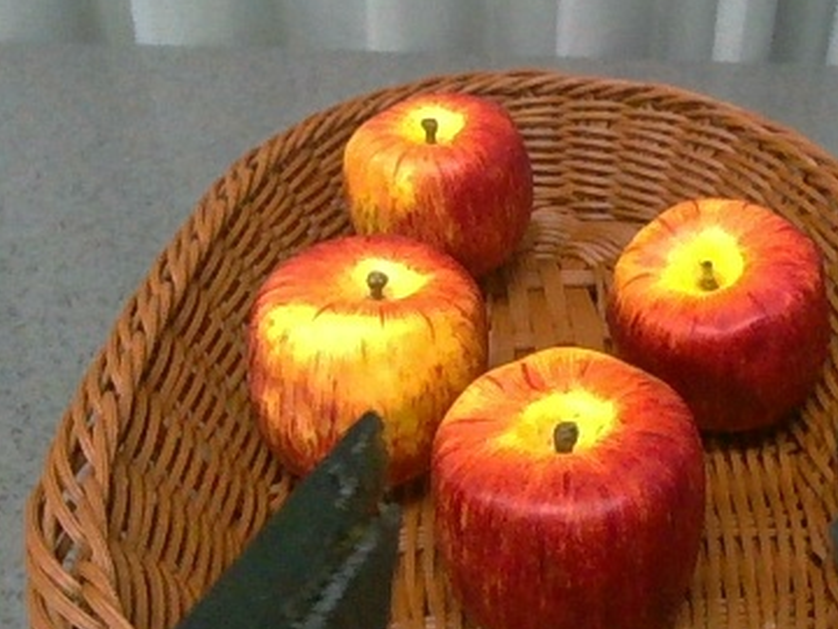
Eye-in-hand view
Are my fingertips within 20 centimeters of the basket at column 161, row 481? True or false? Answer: True
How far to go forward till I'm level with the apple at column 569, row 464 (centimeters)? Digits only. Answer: 7.3
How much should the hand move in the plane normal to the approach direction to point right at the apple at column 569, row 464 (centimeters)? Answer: 0.4 right and 7.7 down
